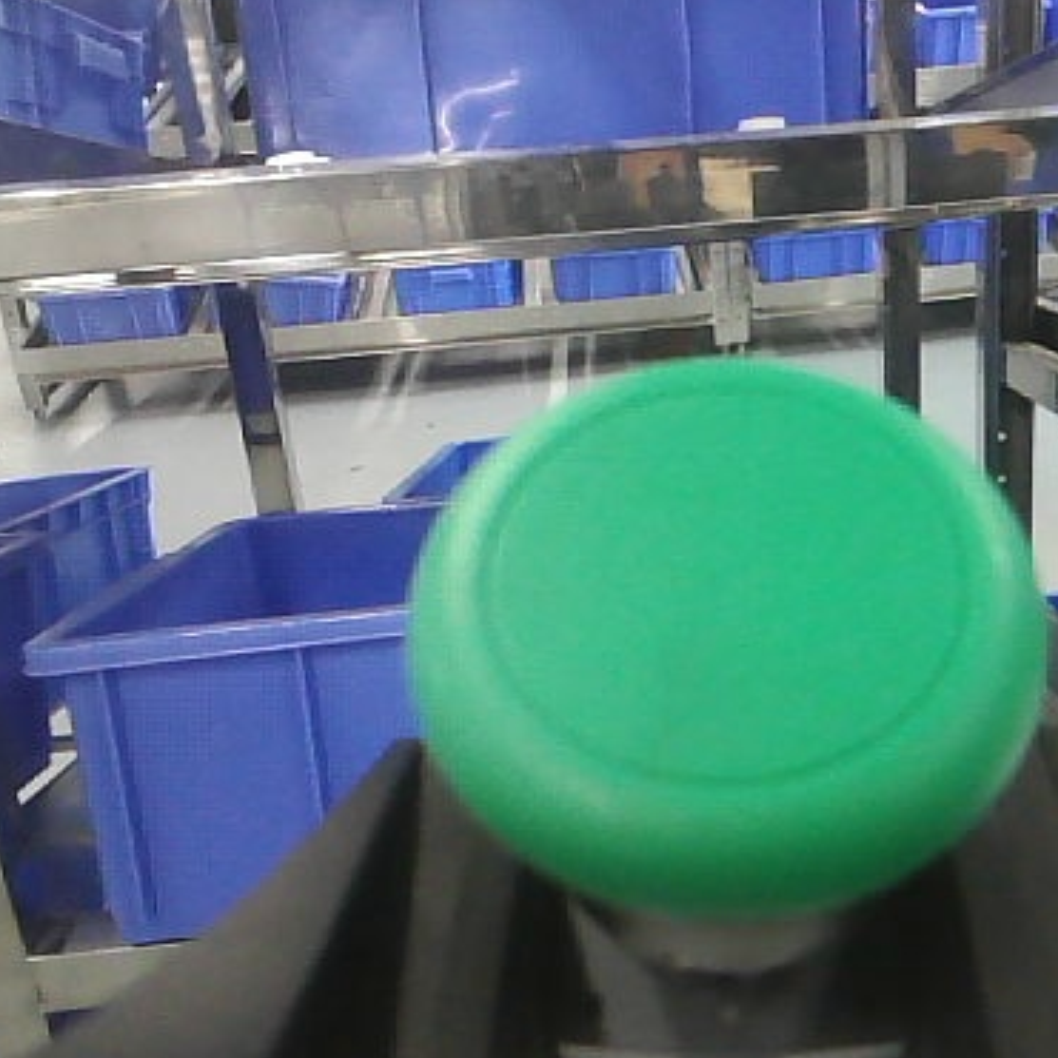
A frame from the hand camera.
Operator: Check whether the width of the green button near (734, 634) is under 2 centimetres. Return a boolean.
Robot: False
Operator: how far away is the green button near (734, 634) from the camera in this shot
Answer in a sentence.
Robot: The green button near (734, 634) sits about 8.1 centimetres away.
